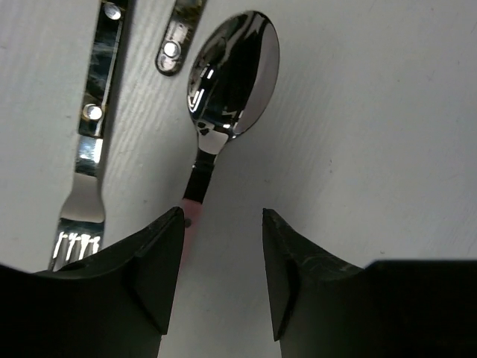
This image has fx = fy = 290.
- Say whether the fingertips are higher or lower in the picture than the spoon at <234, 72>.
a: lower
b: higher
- a
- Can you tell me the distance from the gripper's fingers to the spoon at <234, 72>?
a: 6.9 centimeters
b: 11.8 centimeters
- a
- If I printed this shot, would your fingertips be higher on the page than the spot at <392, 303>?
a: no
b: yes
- b
